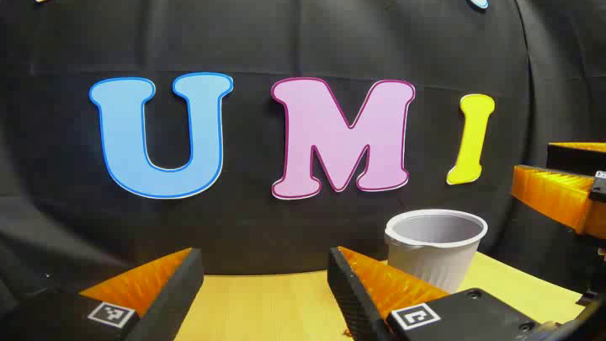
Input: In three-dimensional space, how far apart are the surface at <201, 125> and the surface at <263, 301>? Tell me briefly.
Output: It's about 49.4cm.
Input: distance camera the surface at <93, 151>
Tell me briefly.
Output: Approximately 47.7cm.
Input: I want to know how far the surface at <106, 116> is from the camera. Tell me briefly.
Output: Approximately 46.2cm.
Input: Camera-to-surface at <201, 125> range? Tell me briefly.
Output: The depth is 51.6cm.
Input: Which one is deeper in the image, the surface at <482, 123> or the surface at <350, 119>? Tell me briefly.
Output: The farther one is the surface at <482, 123>.
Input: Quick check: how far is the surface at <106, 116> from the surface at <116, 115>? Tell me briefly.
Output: Estimated: 2.7cm.
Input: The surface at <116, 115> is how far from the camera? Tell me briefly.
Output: Somewhere near 46.8cm.
